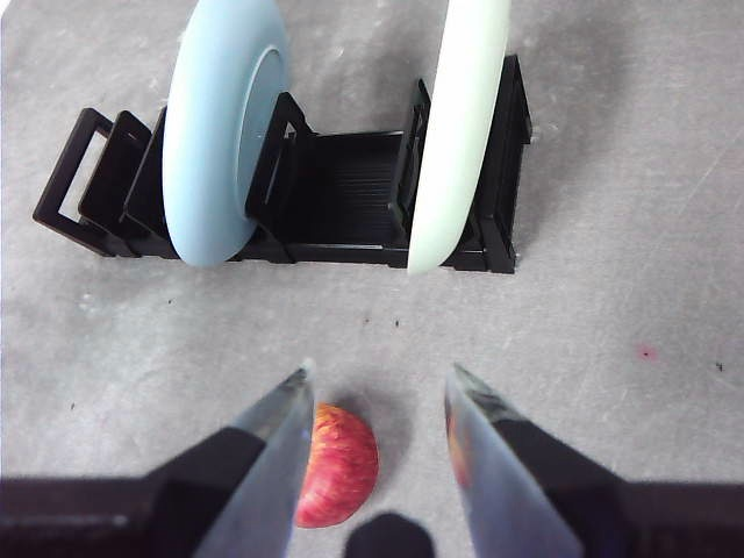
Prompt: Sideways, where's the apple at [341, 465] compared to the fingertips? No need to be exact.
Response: 0.02 m to the left, approximately.

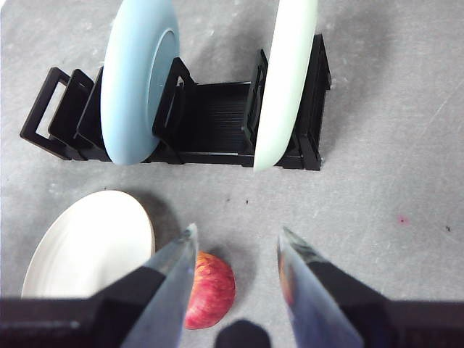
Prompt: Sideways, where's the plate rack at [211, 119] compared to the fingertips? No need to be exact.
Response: 0.04 m to the left, approximately.

